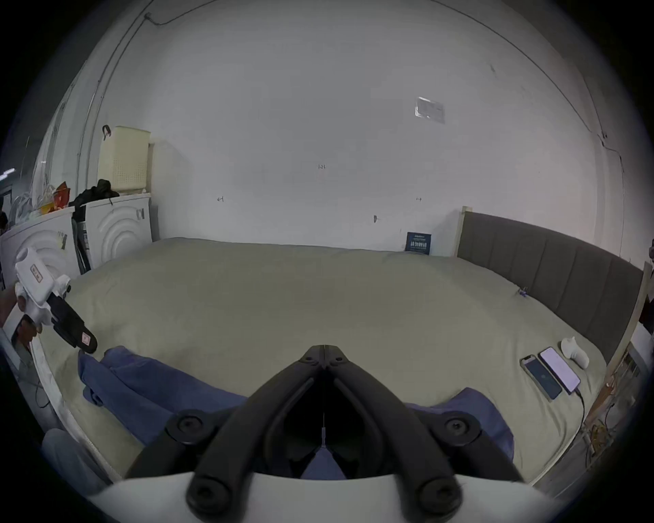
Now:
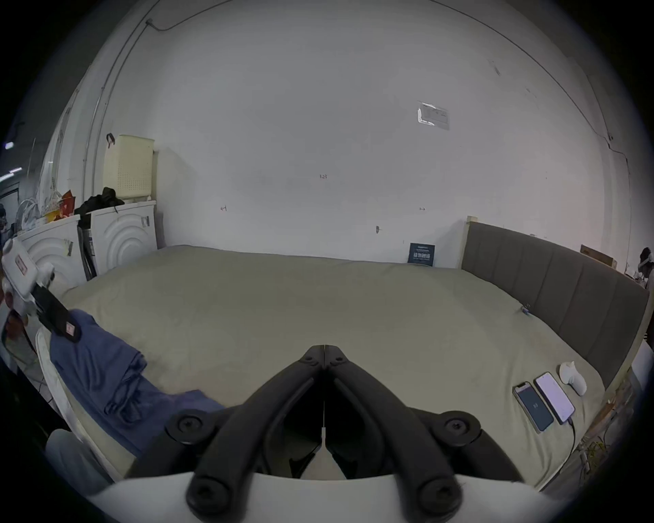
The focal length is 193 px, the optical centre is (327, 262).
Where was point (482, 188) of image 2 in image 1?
[476, 180]
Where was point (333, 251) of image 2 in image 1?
[331, 241]
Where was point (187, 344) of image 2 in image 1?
[190, 328]
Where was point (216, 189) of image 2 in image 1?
[213, 180]
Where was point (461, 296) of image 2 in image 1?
[460, 280]
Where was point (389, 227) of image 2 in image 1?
[386, 216]
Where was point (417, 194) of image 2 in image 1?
[413, 185]
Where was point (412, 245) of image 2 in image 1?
[409, 234]
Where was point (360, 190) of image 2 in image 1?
[357, 180]
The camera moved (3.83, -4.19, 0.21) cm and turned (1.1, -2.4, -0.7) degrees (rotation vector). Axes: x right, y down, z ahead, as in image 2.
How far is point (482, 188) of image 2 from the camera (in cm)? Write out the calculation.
In image 1: (476, 180)
Lens distortion: too large to triangulate
Estimated depth ≈ 98.1 cm
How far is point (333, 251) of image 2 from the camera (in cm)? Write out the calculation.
In image 1: (331, 241)
Lens distortion: small
Without the rotation = (331, 241) rotated by (-1.1, 2.4, 0.7) degrees = (339, 245)
Disparity in x = 339 - 333 = 6 px, too small to triangulate
Estimated depth ≈ 116.9 cm
